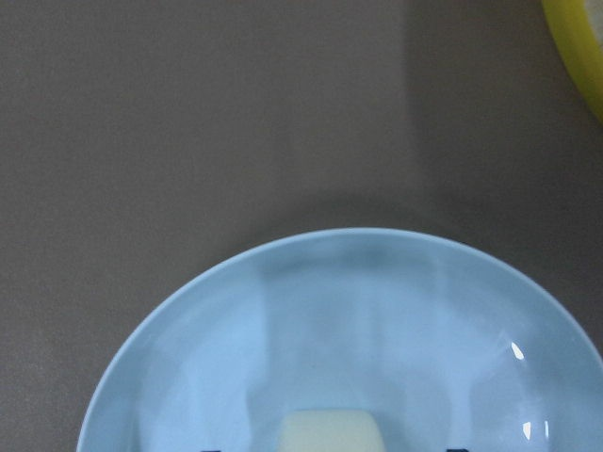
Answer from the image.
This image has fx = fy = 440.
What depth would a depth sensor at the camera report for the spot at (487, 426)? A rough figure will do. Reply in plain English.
The spot at (487, 426) sits 159mm from the camera.

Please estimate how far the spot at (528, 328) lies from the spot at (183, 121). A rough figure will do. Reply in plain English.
A straight line from the spot at (528, 328) to the spot at (183, 121) would be 135mm long.

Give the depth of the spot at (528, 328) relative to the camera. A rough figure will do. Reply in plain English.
The camera is separated from the spot at (528, 328) by 147mm.

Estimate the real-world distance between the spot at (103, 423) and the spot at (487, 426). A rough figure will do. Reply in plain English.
Taking depth into account, the spot at (103, 423) and the spot at (487, 426) are 134mm apart.

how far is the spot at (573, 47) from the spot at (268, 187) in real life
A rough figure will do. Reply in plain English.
The Euclidean distance from the spot at (268, 187) to the spot at (573, 47) measures 105mm.

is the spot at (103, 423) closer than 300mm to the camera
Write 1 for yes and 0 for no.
1

